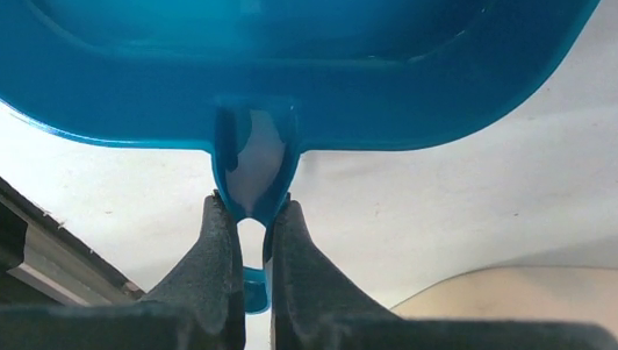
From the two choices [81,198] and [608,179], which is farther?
[608,179]

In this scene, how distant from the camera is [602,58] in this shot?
0.152m

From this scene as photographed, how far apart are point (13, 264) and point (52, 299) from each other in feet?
0.160

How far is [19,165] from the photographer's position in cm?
15.1

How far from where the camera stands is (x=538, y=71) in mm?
107

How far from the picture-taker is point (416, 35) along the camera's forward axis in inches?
4.86

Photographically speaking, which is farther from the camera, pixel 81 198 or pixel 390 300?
pixel 390 300

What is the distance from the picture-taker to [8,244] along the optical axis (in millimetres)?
199

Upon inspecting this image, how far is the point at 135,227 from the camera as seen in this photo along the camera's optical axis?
0.198 m

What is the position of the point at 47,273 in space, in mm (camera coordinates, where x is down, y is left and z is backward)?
(46, 122, -225)

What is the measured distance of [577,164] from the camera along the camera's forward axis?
20.8cm

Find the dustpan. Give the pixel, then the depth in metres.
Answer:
[257, 91], 0.120 metres

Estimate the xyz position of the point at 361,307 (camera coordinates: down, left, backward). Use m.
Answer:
(0.020, -0.008, -0.079)

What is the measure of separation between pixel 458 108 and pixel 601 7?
52 mm

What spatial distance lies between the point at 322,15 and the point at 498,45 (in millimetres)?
41

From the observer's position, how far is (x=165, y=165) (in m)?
0.164

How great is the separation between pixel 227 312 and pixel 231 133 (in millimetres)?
56

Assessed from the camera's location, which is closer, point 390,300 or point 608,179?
point 608,179
